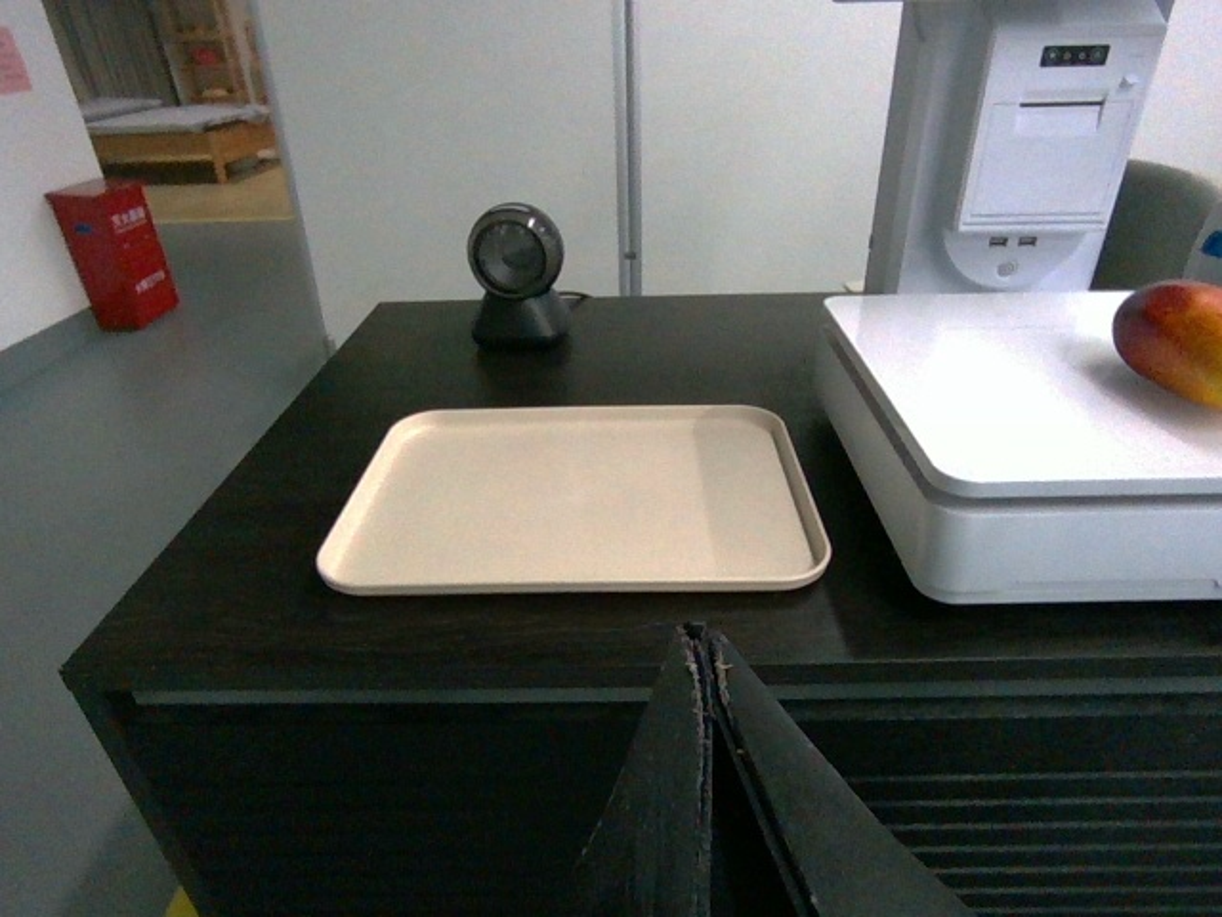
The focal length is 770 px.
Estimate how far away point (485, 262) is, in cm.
73.6
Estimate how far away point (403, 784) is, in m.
0.428
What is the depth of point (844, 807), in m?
0.070
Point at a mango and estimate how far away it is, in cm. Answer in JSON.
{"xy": [1169, 323], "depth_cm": 41.6}
